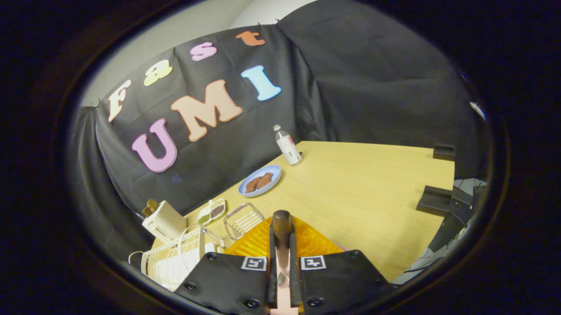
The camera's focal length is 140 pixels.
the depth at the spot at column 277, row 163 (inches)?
31.3
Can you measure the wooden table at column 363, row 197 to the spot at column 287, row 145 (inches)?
16.1
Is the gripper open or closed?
It looks closed
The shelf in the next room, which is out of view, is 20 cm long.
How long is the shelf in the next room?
20 cm
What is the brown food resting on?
A blue plate
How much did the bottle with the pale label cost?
The photo can't show what the bottle cost.
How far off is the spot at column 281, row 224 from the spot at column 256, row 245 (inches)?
1.0
